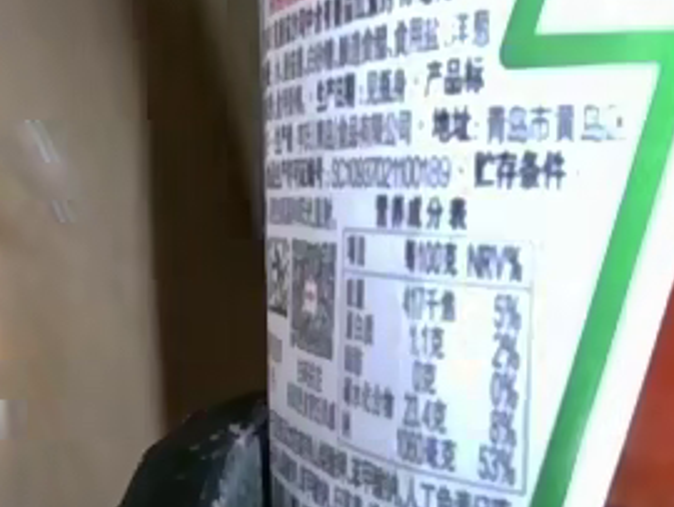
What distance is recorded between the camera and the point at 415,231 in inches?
2.52

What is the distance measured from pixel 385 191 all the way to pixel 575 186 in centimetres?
1.3

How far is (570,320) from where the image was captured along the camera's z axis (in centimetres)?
5.9

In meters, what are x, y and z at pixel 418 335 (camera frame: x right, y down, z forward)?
(0.005, 0.005, 0.064)

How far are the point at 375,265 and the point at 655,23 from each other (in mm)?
23

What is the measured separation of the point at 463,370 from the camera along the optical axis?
0.062 metres

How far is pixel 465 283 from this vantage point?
0.203 ft

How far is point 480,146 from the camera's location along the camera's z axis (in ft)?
0.202

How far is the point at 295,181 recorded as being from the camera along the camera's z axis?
2.91 inches

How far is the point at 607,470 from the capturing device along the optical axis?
5.8 cm

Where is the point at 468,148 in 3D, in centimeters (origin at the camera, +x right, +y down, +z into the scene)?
(0.8, -0.7, 6.2)

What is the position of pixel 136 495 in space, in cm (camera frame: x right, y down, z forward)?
(-1.5, 1.9, 7.7)

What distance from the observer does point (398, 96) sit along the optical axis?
0.214ft

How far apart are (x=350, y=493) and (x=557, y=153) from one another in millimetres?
28

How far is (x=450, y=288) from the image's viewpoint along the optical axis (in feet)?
0.205

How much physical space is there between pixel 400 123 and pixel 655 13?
17 millimetres
